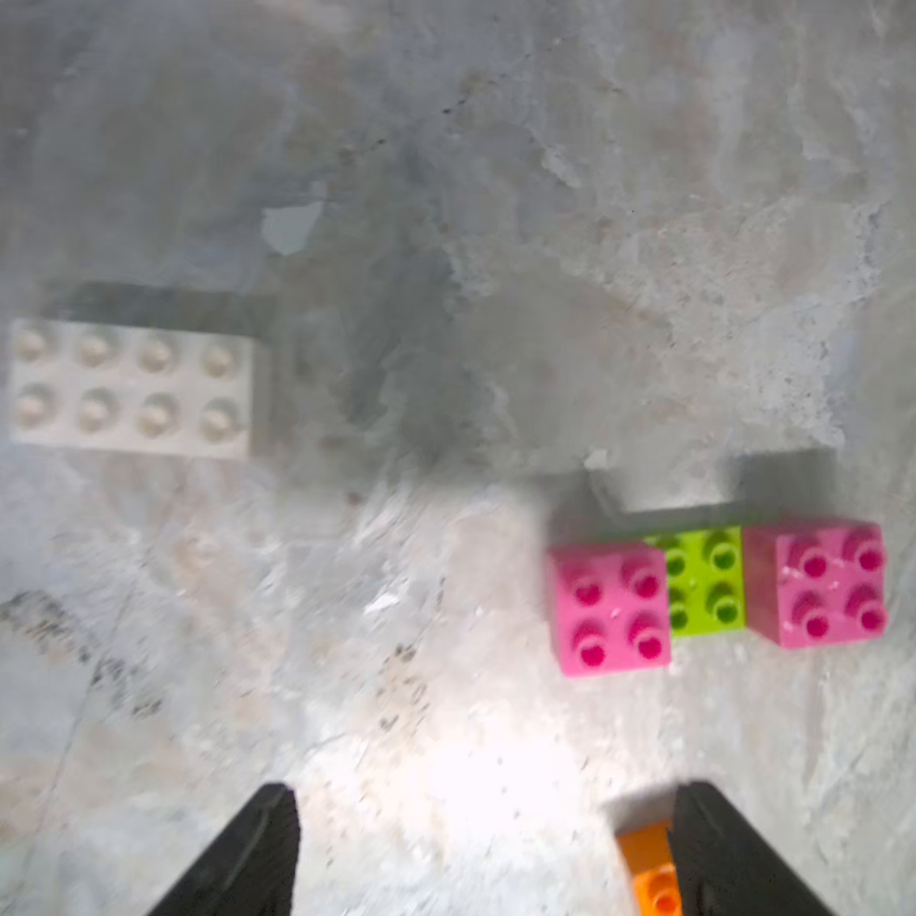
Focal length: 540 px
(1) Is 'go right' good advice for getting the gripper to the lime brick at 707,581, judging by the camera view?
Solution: Yes
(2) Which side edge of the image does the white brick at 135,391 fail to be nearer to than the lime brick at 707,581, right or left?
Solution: Right
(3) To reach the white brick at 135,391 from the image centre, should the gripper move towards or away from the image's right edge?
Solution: Away from
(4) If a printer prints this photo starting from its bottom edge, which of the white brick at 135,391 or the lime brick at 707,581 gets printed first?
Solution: The lime brick
